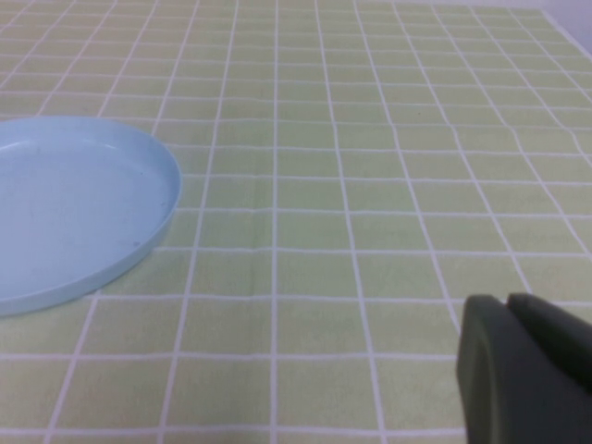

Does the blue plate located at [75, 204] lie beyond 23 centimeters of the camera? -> Yes.
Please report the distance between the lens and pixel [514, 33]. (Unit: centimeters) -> 69.0 centimeters.
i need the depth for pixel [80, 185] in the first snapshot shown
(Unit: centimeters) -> 39.4 centimeters.
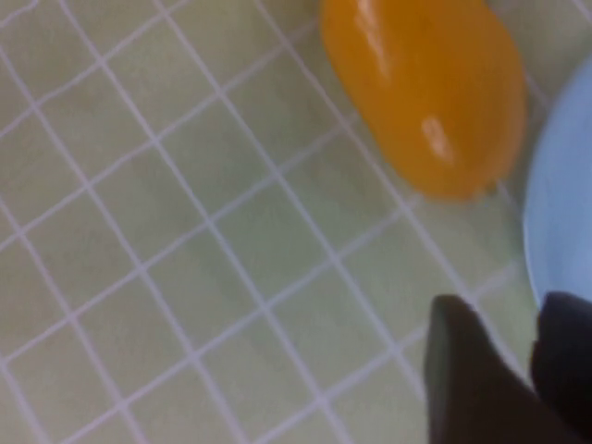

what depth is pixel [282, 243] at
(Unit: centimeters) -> 27.2 centimeters.
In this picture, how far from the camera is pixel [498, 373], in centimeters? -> 8.4 centimeters.
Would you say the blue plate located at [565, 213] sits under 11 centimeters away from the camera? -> No.
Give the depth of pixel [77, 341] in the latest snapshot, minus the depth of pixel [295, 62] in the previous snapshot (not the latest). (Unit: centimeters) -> -30.9 centimeters.
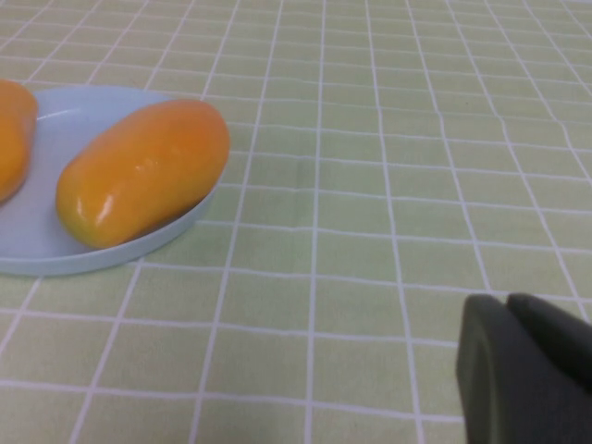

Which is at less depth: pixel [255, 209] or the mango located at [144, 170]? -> The mango located at [144, 170].
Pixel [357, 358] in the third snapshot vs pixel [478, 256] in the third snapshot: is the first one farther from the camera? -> No.
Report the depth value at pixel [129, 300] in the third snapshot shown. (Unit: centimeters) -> 30.2 centimeters.
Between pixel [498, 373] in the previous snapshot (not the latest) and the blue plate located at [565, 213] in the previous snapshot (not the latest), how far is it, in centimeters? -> 19.9 centimeters.
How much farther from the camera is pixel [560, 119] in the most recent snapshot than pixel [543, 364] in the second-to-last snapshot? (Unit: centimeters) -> 37.8 centimeters.
